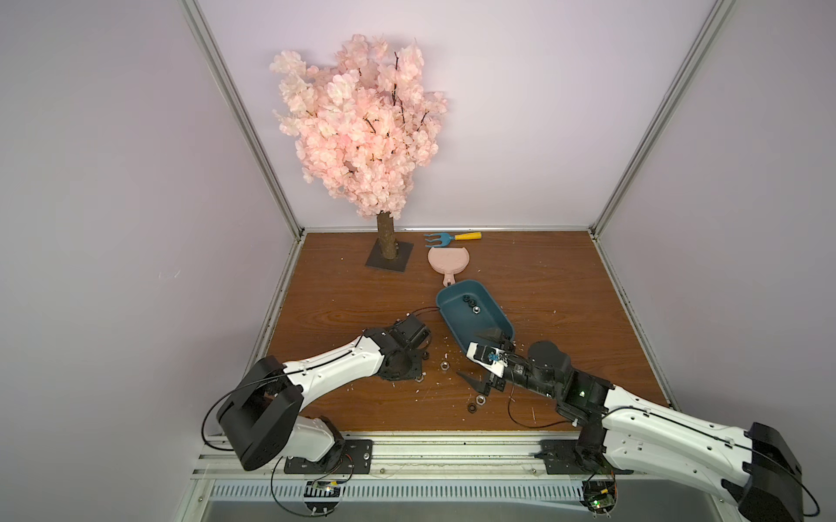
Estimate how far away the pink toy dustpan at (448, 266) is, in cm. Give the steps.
Actual size ≈ 13.0 cm
Edge pixels: (430, 266), (466, 266)
Apparent size = 466 - 430 = 36 px
Focal length ≈ 320 px
Depth = focal length * actual size / apparent size = 320 * 13.0 / 36 = 115.6 cm
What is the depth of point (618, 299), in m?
1.047
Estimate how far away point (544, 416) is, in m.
0.807
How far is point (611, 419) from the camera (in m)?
0.519
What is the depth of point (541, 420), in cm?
80.6
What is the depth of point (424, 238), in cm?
119.9
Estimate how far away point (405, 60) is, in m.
0.626
